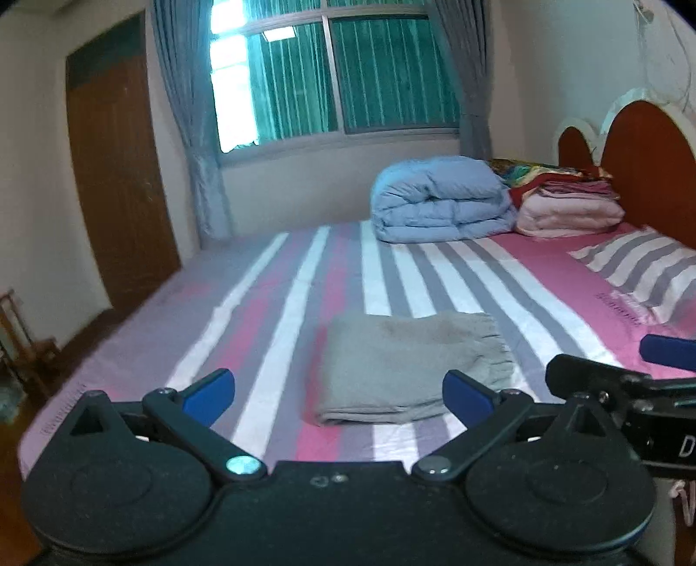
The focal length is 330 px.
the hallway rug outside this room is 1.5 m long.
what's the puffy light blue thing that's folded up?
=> a folded quilt
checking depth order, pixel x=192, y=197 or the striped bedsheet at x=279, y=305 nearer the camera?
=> the striped bedsheet at x=279, y=305
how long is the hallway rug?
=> 1.5 m
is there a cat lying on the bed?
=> no, there's no cat on the bed.
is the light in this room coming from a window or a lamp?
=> mostly a window
